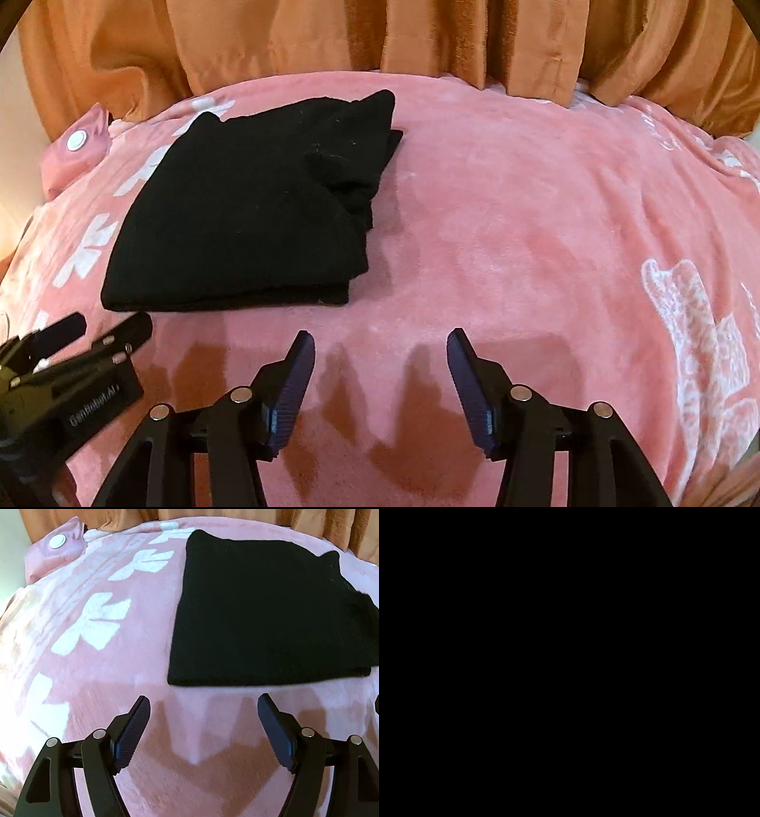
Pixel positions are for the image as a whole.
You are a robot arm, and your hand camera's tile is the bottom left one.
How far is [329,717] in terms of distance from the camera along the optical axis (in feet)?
0.345

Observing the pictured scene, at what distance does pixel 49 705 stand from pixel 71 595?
0.191m

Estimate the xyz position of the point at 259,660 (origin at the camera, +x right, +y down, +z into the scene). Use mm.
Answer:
(53, -1, 133)

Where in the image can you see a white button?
(57, 542)

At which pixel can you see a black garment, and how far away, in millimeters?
(268,613), 154 millimeters

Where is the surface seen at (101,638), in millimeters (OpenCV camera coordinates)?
(-93, -25, 175)

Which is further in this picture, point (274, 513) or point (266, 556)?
point (274, 513)

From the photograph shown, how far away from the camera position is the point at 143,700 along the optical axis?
0.107 meters

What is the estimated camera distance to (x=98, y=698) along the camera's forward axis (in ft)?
0.448

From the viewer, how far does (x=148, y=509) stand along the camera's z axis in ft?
1.051

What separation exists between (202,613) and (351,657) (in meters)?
0.151

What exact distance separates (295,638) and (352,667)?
0.065m

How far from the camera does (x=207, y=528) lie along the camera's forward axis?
300mm

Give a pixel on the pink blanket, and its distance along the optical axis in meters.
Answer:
[90, 692], 0.140 meters

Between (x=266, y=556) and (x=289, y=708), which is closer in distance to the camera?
(x=289, y=708)

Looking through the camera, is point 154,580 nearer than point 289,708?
No

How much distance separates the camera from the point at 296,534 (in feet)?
0.907

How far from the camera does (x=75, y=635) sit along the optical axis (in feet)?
0.602

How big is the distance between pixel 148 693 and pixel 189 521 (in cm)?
37.1

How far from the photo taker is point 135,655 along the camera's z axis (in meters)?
0.157
